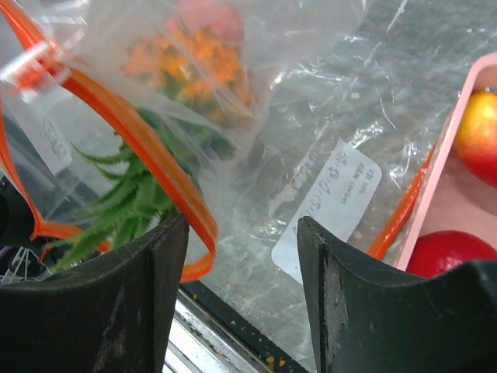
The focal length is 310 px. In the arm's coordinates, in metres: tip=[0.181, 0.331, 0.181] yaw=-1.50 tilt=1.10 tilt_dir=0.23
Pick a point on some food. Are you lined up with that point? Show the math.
Food: at (475, 144)
Spot straight below the gripper: (303, 231)
Offset right in the image ≈ 0.140 m
Offset up in the image ≈ 0.060 m
Image right, in the arm's axes = (cos(yaw), sin(yaw)) = (cos(-1.50), sin(-1.50)) = (0.071, -0.997)
Image up, in the arm's axes = (-sin(yaw), cos(yaw)) = (0.997, 0.071)
Move = offset right × image right + offset up × image up = 0.140 × (0.071, -0.997) + 0.060 × (0.997, 0.071) = (0.070, -0.135) m
New position = tip + move = (0.181, 0.331) + (0.070, -0.135) = (0.251, 0.196) m
Length of the move = √(0.070² + (-0.135)²) = 0.152 m
Lined up (within 0.02 m)? 0.152 ≥ 0.02, so no
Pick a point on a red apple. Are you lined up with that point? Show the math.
Red apple: at (443, 250)
Spot straight below the gripper: (303, 231)
Offset right in the image ≈ 0.109 m
Offset up in the image ≈ -0.018 m
Image right, in the arm's axes = (cos(yaw), sin(yaw)) = (cos(-1.50), sin(-1.50)) = (0.071, -0.997)
Image up, in the arm's axes = (-sin(yaw), cos(yaw)) = (0.997, 0.071)
Move = offset right × image right + offset up × image up = 0.109 × (0.071, -0.997) + (-0.018) × (0.997, 0.071) = (-0.010, -0.110) m
New position = tip + move = (0.181, 0.331) + (-0.010, -0.110) = (0.171, 0.221) m
Length of the move = √((-0.010)² + (-0.110)²) = 0.110 m
Lined up (within 0.02 m)? 0.110 ≥ 0.02, so no
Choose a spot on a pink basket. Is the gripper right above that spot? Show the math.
Pink basket: at (454, 201)
Spot straight below the gripper: (303, 231)
Offset right in the image ≈ 0.137 m
Offset up in the image ≈ 0.024 m
Image right, in the arm's axes = (cos(yaw), sin(yaw)) = (cos(-1.50), sin(-1.50)) = (0.071, -0.997)
Image up, in the arm's axes = (-sin(yaw), cos(yaw)) = (0.997, 0.071)
Move = offset right × image right + offset up × image up = 0.137 × (0.071, -0.997) + 0.024 × (0.997, 0.071) = (0.034, -0.135) m
New position = tip + move = (0.181, 0.331) + (0.034, -0.135) = (0.215, 0.196) m
Length of the move = √(0.034² + (-0.135)²) = 0.139 m
Lined up (within 0.02 m)? 0.139 ≥ 0.02, so no
